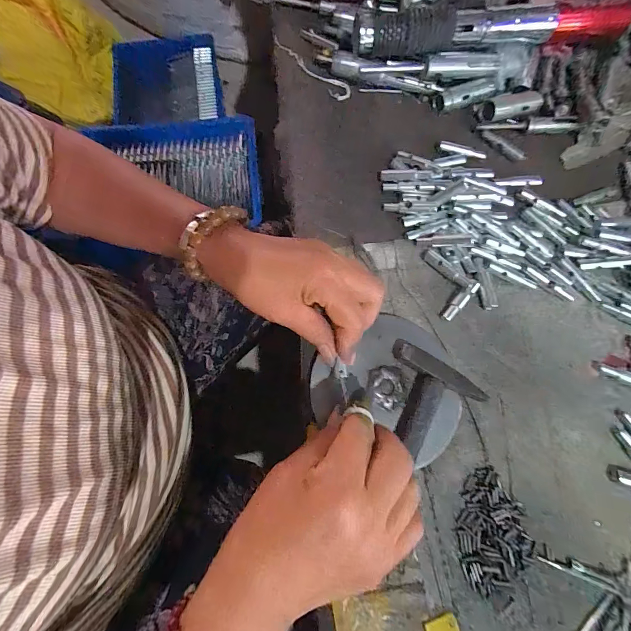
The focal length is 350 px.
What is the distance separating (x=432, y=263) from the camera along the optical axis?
1.135 ft

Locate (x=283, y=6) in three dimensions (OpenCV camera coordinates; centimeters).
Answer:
(-4.3, -40.5, 43.4)

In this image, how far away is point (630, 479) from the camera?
309 millimetres

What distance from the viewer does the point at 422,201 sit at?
0.356 metres

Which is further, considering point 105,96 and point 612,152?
point 105,96

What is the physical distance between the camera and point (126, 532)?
0.307 meters

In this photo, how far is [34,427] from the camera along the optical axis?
0.201 metres

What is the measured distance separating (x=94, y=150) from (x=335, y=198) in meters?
0.233

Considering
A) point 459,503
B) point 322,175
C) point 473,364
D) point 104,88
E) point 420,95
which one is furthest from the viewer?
point 104,88

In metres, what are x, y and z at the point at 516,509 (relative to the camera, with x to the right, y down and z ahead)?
(0.157, 0.151, 0.291)

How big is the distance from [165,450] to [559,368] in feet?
1.266

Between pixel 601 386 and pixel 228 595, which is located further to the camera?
pixel 601 386

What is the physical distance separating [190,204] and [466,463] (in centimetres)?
31.7

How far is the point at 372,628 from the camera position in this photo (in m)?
0.263

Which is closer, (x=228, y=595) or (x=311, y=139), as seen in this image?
(x=228, y=595)

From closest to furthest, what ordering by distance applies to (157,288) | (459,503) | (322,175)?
(459,503)
(322,175)
(157,288)

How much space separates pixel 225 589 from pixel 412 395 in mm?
184

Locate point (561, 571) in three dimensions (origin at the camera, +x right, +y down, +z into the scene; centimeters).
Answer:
(18.8, 19.6, 29.0)

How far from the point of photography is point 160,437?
0.345 metres

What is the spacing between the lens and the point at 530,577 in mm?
284

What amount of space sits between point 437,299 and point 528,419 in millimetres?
128

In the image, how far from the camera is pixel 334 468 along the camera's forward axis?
207mm

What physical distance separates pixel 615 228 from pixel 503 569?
333 mm
